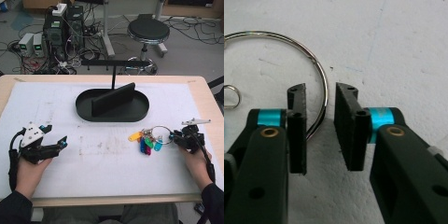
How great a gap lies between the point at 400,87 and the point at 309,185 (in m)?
0.07

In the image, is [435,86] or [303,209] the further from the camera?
[435,86]

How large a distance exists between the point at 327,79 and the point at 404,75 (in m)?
0.05

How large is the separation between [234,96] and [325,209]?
3.02 inches

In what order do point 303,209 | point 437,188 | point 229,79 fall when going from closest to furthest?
point 437,188, point 303,209, point 229,79

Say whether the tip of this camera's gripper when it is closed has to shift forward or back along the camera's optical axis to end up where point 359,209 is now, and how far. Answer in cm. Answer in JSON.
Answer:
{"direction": "back", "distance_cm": 2.0}

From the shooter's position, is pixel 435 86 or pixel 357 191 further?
pixel 435 86

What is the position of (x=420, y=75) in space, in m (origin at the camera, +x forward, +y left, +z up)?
(0.129, -0.049, 0.022)

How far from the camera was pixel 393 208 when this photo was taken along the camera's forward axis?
0.06 meters

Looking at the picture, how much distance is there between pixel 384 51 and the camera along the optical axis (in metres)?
0.14

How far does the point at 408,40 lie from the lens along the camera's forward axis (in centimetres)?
14.1

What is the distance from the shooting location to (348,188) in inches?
3.80

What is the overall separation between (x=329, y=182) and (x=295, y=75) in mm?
64

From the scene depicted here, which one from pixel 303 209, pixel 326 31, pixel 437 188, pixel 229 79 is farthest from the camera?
pixel 326 31

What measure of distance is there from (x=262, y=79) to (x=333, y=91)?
1.68 inches

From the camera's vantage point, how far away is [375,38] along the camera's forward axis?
13.8 cm

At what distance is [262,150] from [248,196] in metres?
0.02

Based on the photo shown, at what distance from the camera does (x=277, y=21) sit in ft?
0.45

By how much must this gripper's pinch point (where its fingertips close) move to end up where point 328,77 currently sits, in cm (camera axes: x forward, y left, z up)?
(0.9, -0.4, 2.9)

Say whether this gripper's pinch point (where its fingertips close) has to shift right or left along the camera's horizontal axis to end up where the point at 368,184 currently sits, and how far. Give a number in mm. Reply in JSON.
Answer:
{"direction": "right", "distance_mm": 24}

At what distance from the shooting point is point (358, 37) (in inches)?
5.42

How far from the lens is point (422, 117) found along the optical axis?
11.7 centimetres

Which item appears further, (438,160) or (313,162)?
(313,162)

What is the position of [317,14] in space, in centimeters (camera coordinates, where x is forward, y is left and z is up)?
(14.4, 1.3, 7.0)

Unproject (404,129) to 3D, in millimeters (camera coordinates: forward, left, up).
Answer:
(71, -22, -6)

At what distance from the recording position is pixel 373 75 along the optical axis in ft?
0.41

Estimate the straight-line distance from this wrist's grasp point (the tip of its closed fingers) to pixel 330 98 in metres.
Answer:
0.02
